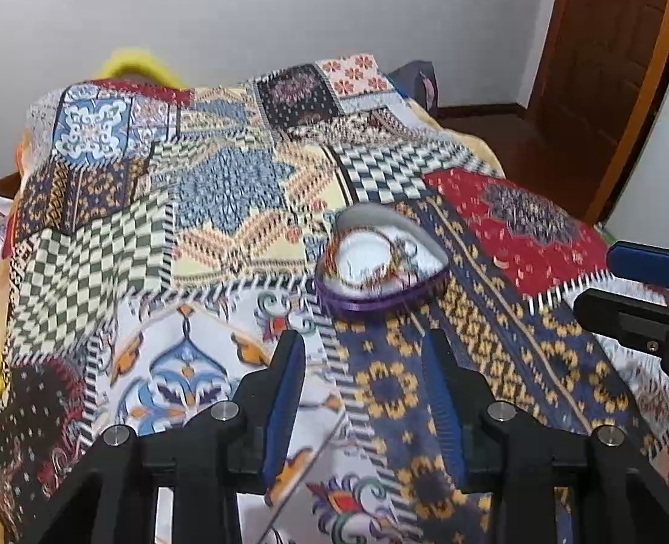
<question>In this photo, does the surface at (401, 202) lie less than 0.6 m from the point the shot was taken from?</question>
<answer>yes</answer>
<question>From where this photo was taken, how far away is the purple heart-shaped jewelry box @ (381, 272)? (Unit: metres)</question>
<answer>0.269 m</answer>
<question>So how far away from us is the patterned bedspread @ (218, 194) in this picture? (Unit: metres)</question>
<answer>0.339 m</answer>
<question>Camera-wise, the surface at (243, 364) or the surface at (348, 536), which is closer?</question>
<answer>the surface at (348, 536)</answer>
